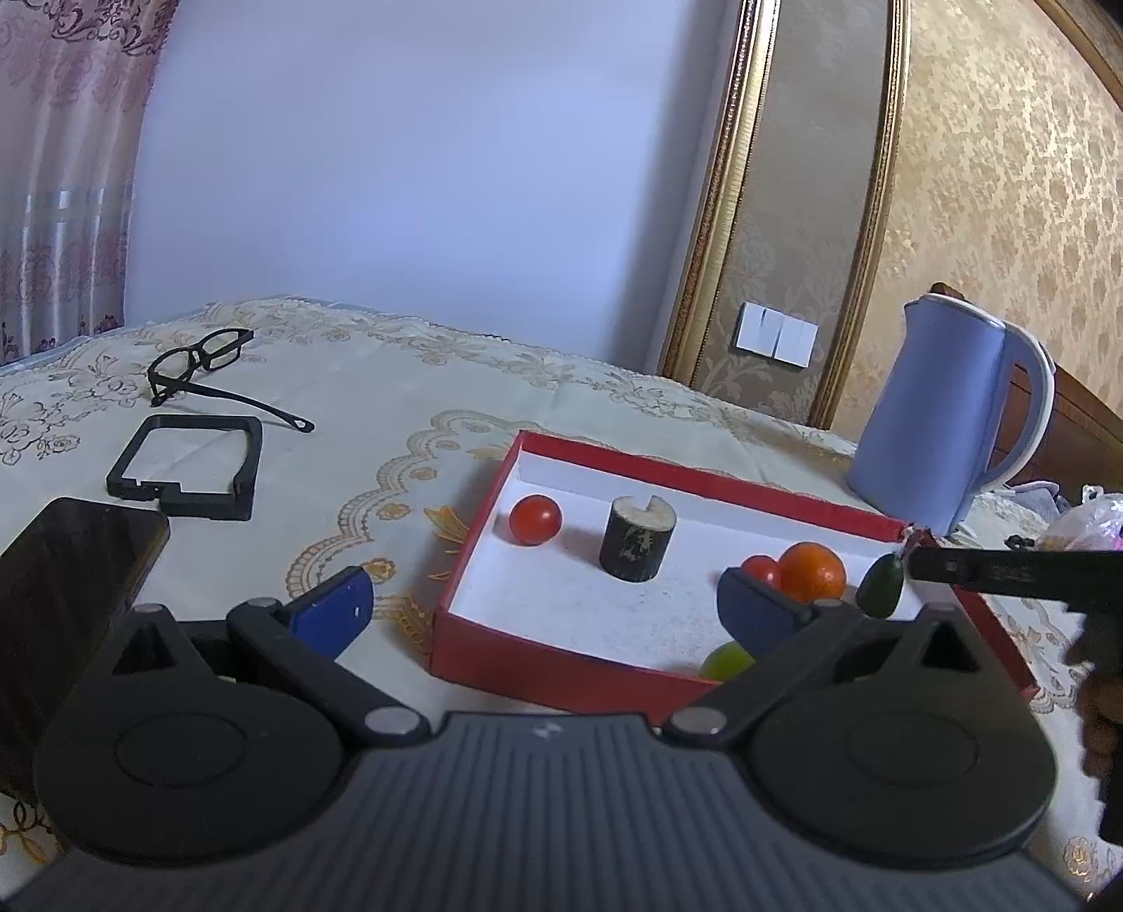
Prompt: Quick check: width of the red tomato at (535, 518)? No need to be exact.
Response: Roughly 0.03 meters

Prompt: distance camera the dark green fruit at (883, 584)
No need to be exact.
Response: Roughly 0.26 meters

